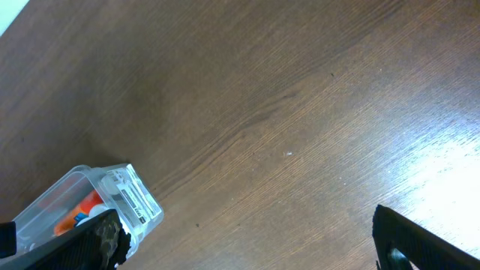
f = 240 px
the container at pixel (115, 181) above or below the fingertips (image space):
above
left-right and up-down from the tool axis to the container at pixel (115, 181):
left 6.9 inches and down 5.2 inches
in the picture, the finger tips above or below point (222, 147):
below
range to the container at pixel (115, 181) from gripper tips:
12.1 inches
